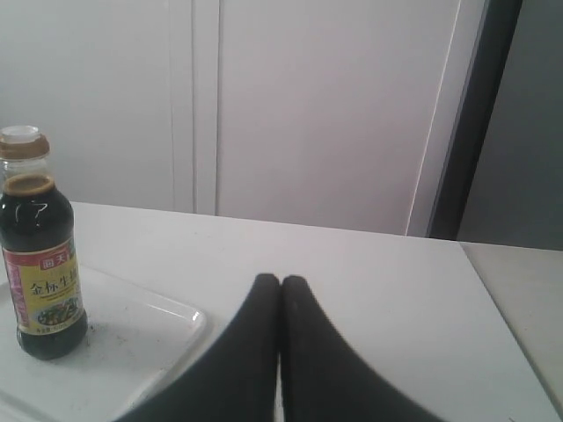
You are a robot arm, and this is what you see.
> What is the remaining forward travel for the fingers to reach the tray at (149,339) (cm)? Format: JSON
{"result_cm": 29.5}
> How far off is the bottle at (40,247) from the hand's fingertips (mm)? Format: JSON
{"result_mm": 352}
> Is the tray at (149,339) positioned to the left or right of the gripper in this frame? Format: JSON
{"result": "left"}
